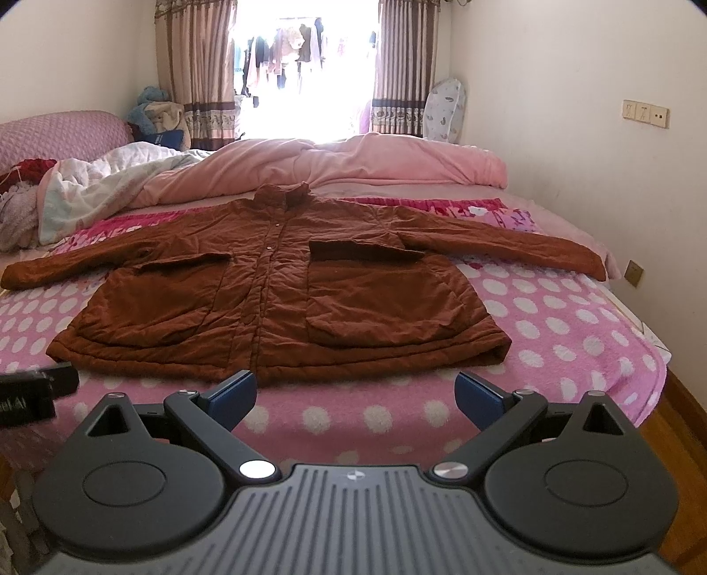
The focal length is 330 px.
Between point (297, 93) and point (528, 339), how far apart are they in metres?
3.319

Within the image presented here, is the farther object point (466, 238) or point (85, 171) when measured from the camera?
point (85, 171)

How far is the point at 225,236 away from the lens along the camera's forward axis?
1.916ft

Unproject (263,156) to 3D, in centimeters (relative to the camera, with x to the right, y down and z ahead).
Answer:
(-31.1, -48.1, 103.5)

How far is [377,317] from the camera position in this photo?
0.384m

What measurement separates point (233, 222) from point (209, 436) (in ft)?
2.149

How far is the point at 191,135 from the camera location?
2.213 metres

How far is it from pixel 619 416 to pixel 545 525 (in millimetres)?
49

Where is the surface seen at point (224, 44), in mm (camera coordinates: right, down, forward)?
(-1041, -2022, 1915)

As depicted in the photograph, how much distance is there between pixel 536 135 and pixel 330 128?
2043 millimetres

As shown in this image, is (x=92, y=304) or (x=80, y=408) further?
(x=92, y=304)

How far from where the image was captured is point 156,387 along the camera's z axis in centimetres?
29.4

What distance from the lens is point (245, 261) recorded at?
49.3 cm

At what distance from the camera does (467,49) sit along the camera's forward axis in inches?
79.08

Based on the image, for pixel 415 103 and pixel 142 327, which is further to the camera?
pixel 415 103

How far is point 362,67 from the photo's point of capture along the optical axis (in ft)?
8.612

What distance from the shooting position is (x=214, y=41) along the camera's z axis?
189.2 cm

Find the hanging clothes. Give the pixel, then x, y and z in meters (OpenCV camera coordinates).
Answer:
(283, 57), at (-0.705, -2.372, 2.595)

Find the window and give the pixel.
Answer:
(305, 66)
